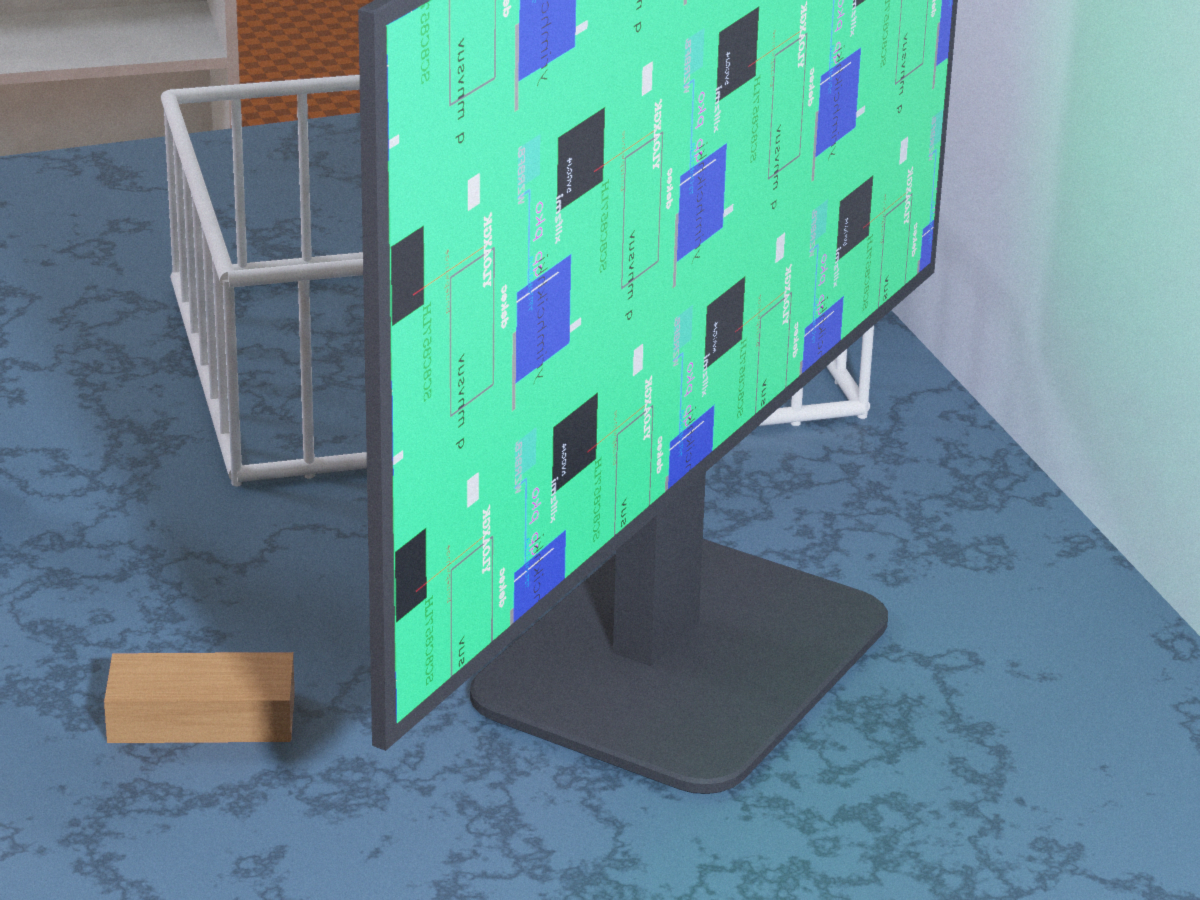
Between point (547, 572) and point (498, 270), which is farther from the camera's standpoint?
point (547, 572)

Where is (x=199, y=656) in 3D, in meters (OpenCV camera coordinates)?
(-0.221, 0.114, 1.675)

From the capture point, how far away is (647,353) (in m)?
1.568

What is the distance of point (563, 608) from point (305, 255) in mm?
478

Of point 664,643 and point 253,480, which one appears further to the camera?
point 253,480

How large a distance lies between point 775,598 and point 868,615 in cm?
5.5

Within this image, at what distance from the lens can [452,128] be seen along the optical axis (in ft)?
4.378

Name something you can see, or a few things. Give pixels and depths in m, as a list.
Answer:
- monitor (622, 347): 1.541 m

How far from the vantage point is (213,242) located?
6.078 ft

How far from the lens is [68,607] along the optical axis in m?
1.764

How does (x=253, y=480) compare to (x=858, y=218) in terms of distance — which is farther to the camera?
(x=253, y=480)

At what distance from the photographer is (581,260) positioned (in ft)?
4.840

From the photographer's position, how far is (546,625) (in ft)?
5.711

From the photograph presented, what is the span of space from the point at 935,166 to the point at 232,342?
439 millimetres

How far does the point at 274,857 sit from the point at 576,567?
216 millimetres

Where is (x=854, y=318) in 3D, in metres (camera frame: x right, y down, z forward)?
(0.151, -0.078, 1.799)

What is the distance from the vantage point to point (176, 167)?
2026 millimetres

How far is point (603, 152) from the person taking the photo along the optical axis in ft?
4.804
